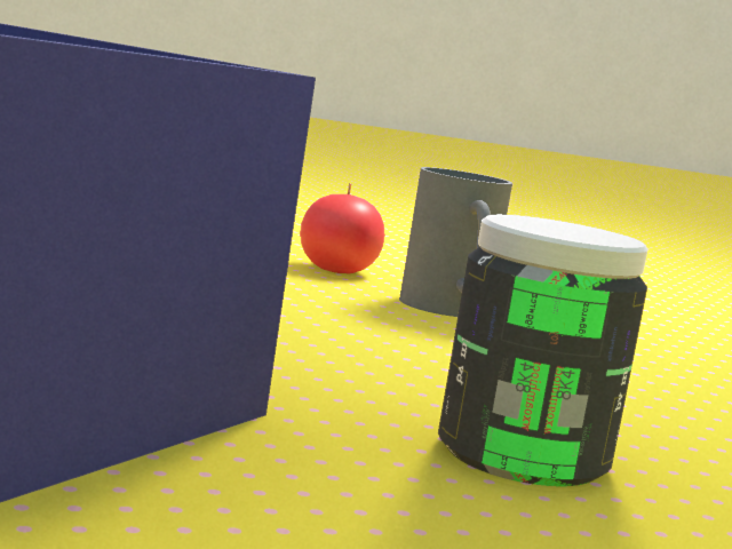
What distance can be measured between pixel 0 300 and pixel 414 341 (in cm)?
42.4

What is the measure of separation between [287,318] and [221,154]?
1.036 feet

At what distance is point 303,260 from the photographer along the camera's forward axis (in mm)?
1058

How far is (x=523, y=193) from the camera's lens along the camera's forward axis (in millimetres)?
2086

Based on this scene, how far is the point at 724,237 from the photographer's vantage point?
1.882 meters

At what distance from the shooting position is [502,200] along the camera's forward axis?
910 mm

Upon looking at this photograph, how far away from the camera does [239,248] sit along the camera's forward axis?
540mm

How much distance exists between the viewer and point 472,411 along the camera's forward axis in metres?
0.555

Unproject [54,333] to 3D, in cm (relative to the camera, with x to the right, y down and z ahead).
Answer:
(-11.7, 2.2, 44.6)

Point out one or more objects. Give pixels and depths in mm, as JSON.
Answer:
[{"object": "mug", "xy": [447, 235], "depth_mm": 903}, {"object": "jar", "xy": [543, 350], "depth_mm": 536}]

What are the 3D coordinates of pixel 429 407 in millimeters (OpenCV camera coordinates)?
(35, 74, 653)

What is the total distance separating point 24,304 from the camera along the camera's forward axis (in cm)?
42.9

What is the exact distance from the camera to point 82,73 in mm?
428

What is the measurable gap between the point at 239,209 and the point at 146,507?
0.473 feet

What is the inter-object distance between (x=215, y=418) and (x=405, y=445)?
0.313 ft
